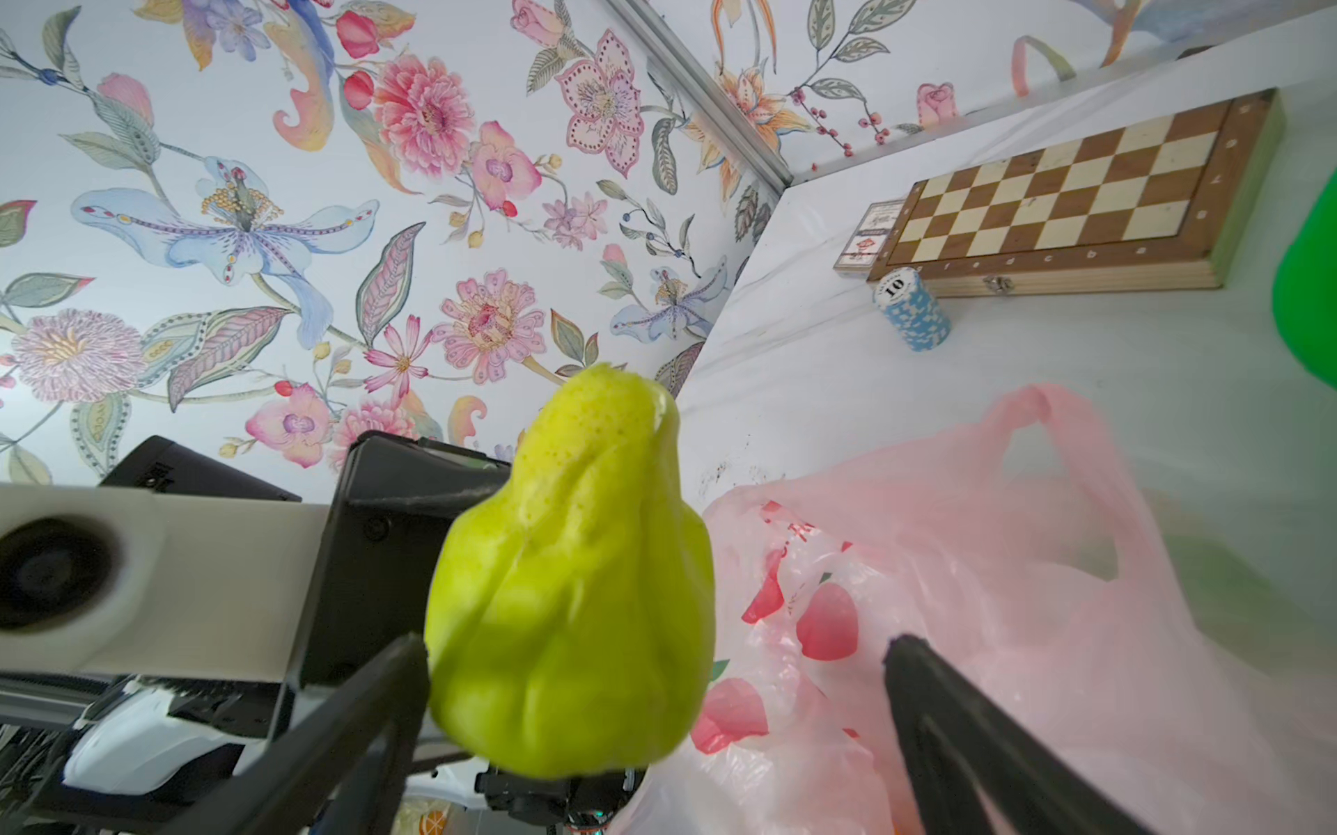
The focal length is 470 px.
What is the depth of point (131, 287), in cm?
49.9
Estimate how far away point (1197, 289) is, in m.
0.299
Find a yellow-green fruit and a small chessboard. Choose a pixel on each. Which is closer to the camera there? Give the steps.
Yellow-green fruit: pixel (573, 584), depth ≈ 8.9 cm
Small chessboard: pixel (1111, 210), depth ≈ 33.2 cm
Comparison: 8.9 < 33.2
Answer: yellow-green fruit
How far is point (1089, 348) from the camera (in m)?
0.331
